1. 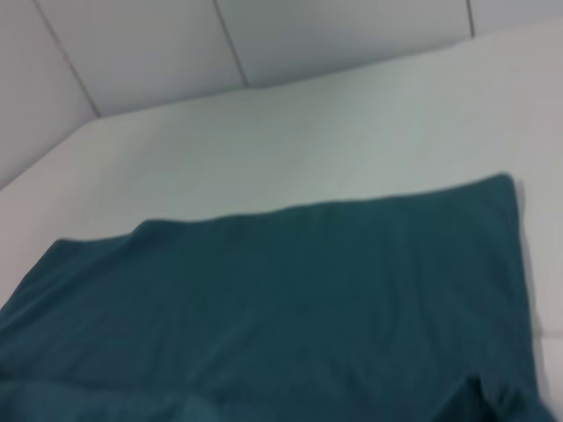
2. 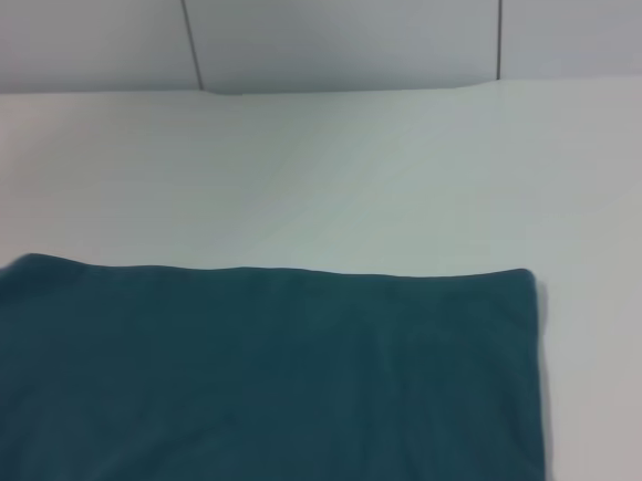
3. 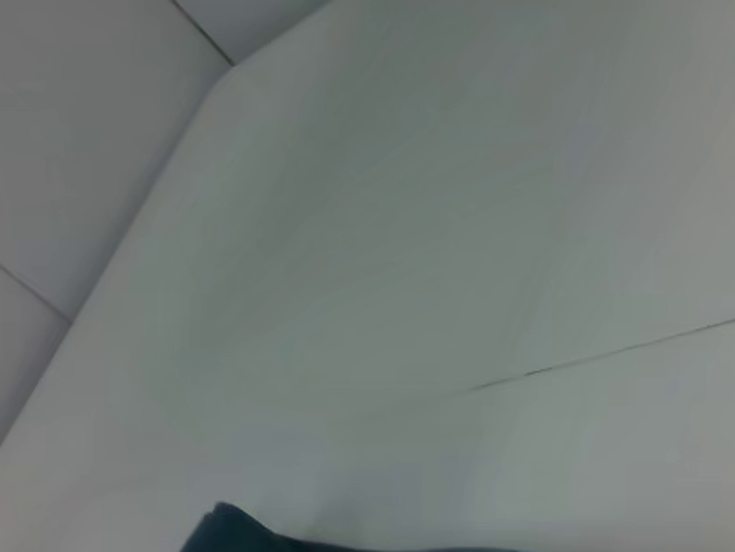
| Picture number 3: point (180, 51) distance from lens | 117.2 centimeters |
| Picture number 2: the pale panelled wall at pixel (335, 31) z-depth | 80.4 centimeters |
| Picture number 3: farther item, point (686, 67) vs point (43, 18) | point (43, 18) |
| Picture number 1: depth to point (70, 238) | 66.9 centimeters |
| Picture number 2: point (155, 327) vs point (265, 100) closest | point (155, 327) |
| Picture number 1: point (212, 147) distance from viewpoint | 76.8 centimeters |
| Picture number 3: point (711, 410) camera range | 37.9 centimeters |
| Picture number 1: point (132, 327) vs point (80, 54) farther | point (80, 54) |
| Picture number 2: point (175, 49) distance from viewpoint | 88.1 centimeters |
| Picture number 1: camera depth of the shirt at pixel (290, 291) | 43.4 centimeters |
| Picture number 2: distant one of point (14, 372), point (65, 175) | point (65, 175) |
